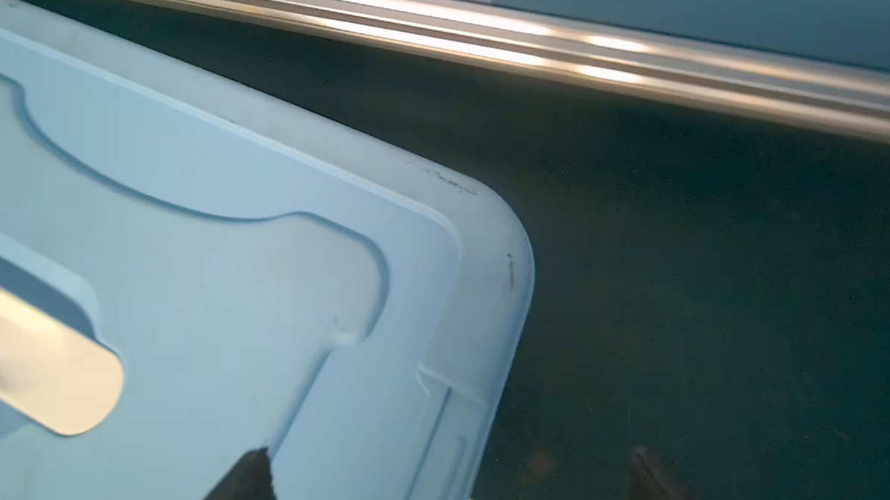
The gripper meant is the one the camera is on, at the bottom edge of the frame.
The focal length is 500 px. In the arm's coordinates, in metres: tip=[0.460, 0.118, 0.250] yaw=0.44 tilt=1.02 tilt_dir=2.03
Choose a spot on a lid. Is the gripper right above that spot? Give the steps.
Lid: at (244, 272)
Going straight down, the gripper lands at: (440, 485)
Gap right in the image ≈ -0.068 m
Gap up in the image ≈ 0.062 m
Image right, in the arm's axes = (cos(yaw), sin(yaw)) = (cos(0.44), sin(0.44)) = (0.905, 0.426)
Image up, in the arm's axes = (-sin(yaw), cos(yaw)) = (-0.426, 0.905)
Move = gap right * image right + gap up * image up = -0.068 * (0.905, 0.426) + 0.062 * (-0.426, 0.905) = (-0.088, 0.027) m
New position = tip + move = (0.460, 0.118) + (-0.088, 0.027) = (0.372, 0.145) m
Distance to move = sqrt((-0.088)^2 + 0.027^2) = 0.092 m
Lined up (within 0.02 m)? 0.092 >= 0.02, so no
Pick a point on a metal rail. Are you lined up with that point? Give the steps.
Metal rail: at (605, 55)
Going straight down, the gripper lands at: (440, 485)
Gap right in the image ≈ 0.114 m
Gap up in the image ≈ 0.246 m
Image right, in the arm's axes = (cos(yaw), sin(yaw)) = (cos(0.44), sin(0.44)) = (0.905, 0.426)
Image up, in the arm's axes = (-sin(yaw), cos(yaw)) = (-0.426, 0.905)
Move = gap right * image right + gap up * image up = 0.114 * (0.905, 0.426) + 0.246 * (-0.426, 0.905) = (-0.002, 0.271) m
New position = tip + move = (0.460, 0.118) + (-0.002, 0.271) = (0.458, 0.389) m
Distance to move = sqrt((-0.002)^2 + 0.271^2) = 0.271 m
Lined up (within 0.02 m)? 0.271 >= 0.02, so no
